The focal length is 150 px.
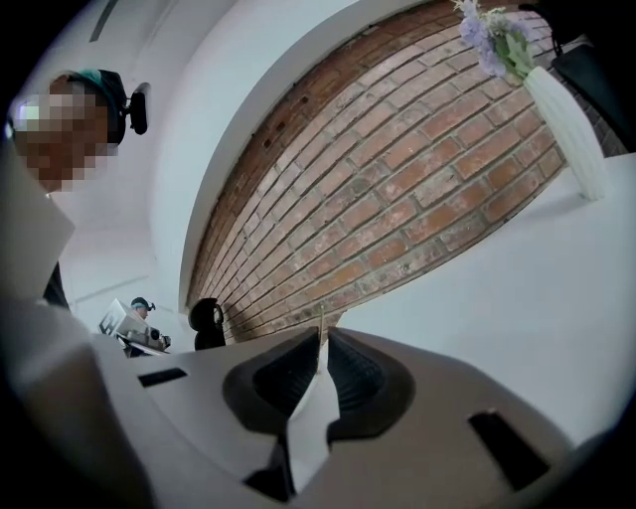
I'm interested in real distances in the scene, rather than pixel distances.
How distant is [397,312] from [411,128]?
16.78 inches

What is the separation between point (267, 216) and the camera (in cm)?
52.6

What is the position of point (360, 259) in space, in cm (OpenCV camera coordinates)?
(11.1, 1.8, 40.0)

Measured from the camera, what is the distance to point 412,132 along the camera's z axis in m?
0.27

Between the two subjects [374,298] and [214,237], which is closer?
[374,298]

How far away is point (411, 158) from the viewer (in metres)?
0.28

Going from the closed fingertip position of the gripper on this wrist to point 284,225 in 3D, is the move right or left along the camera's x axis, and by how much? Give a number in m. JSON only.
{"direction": "left", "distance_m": 0.111}

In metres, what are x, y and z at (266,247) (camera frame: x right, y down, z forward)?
(-0.204, -0.024, 0.563)

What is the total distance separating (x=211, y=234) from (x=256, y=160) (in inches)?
21.37

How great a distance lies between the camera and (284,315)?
0.61 meters

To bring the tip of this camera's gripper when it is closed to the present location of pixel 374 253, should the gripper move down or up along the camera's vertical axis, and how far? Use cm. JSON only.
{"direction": "up", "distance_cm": 5.4}

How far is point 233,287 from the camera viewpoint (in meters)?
0.78

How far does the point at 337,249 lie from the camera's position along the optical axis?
425 millimetres

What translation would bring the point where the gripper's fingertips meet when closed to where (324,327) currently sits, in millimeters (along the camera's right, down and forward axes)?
(25, 219, 410)

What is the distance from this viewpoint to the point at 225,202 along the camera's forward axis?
25.24 inches

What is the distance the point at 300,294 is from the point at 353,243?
275 mm

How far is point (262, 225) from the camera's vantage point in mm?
547

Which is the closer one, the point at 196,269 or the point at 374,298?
the point at 374,298

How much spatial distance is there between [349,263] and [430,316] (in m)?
0.25

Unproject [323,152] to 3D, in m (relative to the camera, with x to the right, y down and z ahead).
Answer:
(0.011, -0.286, 0.379)

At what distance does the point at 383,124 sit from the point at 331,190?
0.22m

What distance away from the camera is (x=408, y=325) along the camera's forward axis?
0.22m

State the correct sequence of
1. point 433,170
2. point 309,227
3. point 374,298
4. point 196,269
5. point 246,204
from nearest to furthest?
point 433,170, point 374,298, point 309,227, point 246,204, point 196,269

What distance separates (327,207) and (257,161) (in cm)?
34.8

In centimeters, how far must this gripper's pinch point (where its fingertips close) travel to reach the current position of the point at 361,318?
28.8

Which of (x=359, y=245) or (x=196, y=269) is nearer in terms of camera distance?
(x=359, y=245)

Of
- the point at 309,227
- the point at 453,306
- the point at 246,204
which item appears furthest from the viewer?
the point at 246,204
